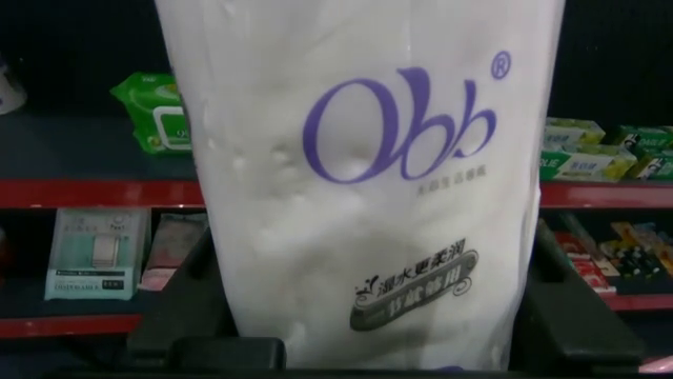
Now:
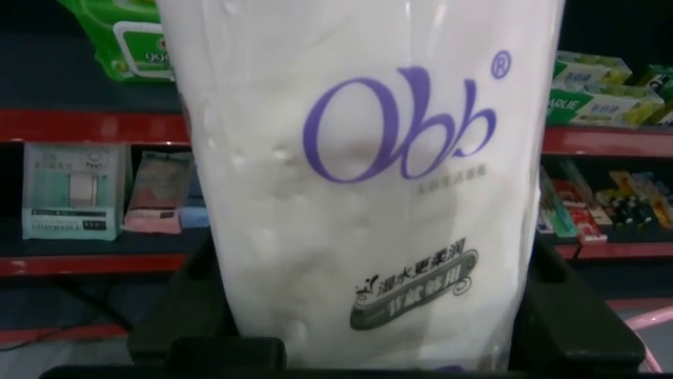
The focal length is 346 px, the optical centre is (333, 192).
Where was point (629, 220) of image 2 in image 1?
[636, 271]
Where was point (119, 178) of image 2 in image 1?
[139, 239]
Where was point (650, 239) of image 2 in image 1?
[661, 290]
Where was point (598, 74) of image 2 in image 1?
[575, 135]
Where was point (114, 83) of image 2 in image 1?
[146, 155]
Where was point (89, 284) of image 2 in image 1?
[99, 347]
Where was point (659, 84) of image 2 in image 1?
[633, 142]
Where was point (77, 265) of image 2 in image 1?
[93, 325]
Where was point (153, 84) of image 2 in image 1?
[179, 156]
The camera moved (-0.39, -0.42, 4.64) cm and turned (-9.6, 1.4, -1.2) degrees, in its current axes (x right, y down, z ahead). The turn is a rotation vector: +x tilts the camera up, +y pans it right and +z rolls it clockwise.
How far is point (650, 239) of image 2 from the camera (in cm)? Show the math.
Match in image 1: (661, 290)
Lens distortion: small
Without the rotation = (661, 290) rotated by (9.6, -1.4, 1.2) degrees = (633, 235)
Disparity in x = 633 - 650 = -17 px
Pixels from centre = 633 - 333 = 300 px
Depth = (focal length * move right - pixels from centre * move ahead) / disparity = (346 * (-0.39) - 300 * 4.64) / (-17) = (-134.94 - 1392) / (-17) = -1526.94 / (-17) = 89.8 cm
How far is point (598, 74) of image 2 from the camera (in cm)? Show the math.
Match in image 1: (575, 135)
Lens distortion: small
Without the rotation = (575, 135) rotated by (9.6, -1.4, 1.2) degrees = (574, 80)
Disparity in x = 574 - 598 = -24 px
Pixels from centre = 574 - 333 = 241 px
Depth = (focal length * move right - pixels from centre * move ahead) / disparity = (346 * (-0.39) - 241 * 4.64) / (-24) = (-134.94 - 1118.24) / (-24) = -1253.18 / (-24) = 52.2 cm
